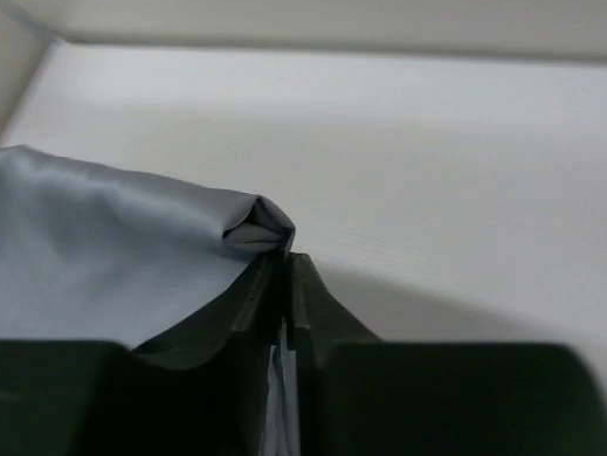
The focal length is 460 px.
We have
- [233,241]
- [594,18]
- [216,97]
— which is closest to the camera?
[233,241]

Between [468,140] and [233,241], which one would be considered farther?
[468,140]

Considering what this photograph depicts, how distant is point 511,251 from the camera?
0.366 meters

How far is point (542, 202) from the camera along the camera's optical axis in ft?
1.210

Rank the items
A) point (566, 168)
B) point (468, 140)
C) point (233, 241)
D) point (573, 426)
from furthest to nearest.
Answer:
1. point (468, 140)
2. point (566, 168)
3. point (233, 241)
4. point (573, 426)

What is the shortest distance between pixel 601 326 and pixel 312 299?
31.2 centimetres

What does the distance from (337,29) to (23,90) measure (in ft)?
1.887

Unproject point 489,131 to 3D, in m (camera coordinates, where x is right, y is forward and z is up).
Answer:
(0.167, 0.407, 0.087)

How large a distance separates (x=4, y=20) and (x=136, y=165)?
36.4 centimetres

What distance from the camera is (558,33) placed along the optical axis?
0.356 m

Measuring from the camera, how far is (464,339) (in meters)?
0.358

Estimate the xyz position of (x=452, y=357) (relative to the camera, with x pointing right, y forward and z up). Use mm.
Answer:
(11, 34, -9)

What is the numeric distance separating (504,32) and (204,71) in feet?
1.232

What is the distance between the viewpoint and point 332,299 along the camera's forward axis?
104 mm

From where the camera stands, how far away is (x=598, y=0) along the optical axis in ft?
1.028

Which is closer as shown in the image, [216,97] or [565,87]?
[565,87]

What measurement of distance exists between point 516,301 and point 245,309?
0.309 meters

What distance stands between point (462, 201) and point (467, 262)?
2.14 inches

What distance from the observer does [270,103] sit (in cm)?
52.7

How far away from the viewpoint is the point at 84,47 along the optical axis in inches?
29.44

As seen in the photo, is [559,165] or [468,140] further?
[468,140]

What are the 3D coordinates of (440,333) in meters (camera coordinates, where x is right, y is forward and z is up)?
(0.108, 0.367, -0.084)

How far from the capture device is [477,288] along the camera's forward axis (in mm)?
367
